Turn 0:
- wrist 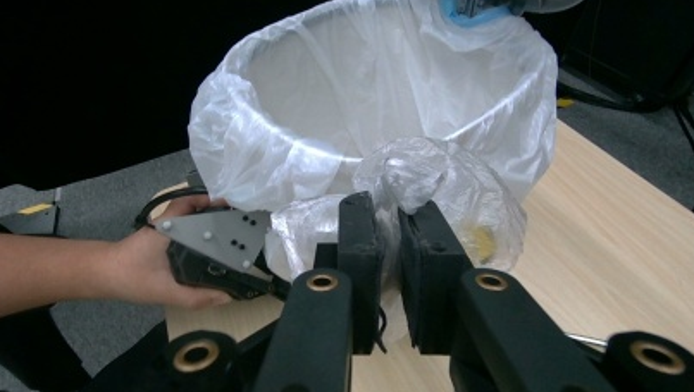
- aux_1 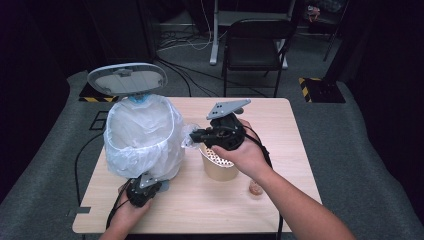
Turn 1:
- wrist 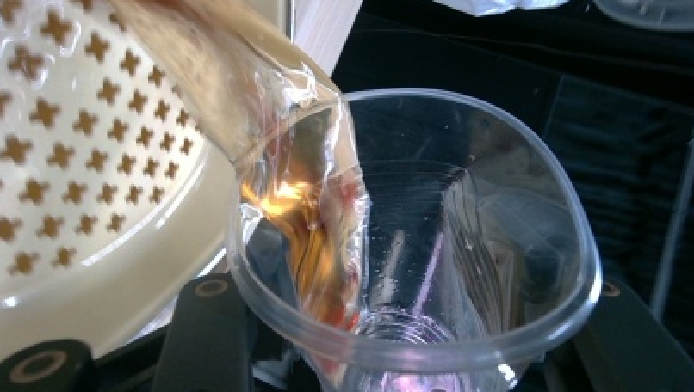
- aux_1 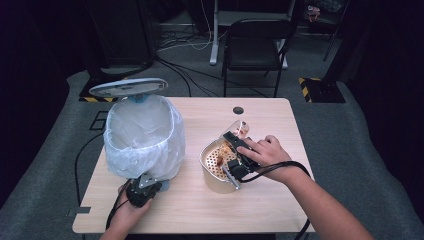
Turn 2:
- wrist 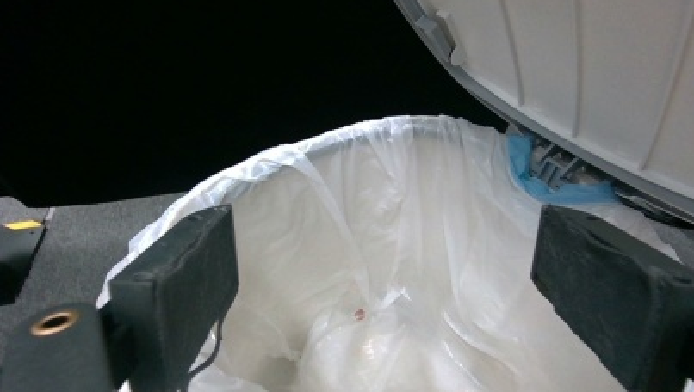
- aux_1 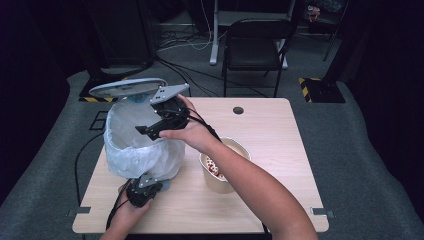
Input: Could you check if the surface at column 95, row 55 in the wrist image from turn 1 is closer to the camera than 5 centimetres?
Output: no
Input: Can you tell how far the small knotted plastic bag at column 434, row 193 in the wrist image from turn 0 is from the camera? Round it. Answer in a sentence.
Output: Its depth is about 11 centimetres.
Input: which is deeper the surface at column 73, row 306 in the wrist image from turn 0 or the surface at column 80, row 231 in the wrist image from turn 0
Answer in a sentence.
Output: I think the surface at column 80, row 231 in the wrist image from turn 0.
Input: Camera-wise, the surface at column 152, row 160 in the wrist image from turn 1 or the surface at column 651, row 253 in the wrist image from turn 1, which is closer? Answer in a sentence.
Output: The surface at column 152, row 160 in the wrist image from turn 1 is nearer the lens.
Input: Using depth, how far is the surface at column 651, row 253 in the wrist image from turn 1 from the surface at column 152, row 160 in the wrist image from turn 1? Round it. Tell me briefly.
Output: About 187 centimetres, straight-line.
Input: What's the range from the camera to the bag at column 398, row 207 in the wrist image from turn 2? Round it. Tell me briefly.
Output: 27 centimetres.
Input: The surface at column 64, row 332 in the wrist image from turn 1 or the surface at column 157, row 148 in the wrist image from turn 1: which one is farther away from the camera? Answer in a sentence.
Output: The surface at column 157, row 148 in the wrist image from turn 1 is the farther one.
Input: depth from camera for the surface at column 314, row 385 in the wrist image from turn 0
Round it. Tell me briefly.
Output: About 5 centimetres from the camera.
